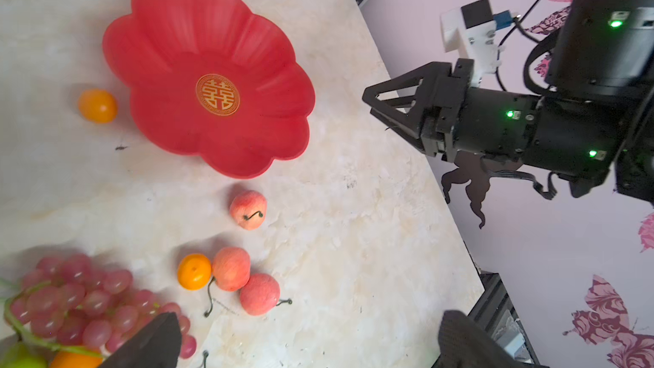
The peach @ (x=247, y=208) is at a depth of 0.322 m.
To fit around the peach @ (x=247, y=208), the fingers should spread 0.042 m.
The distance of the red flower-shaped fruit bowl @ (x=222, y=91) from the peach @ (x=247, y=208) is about 0.164 m.
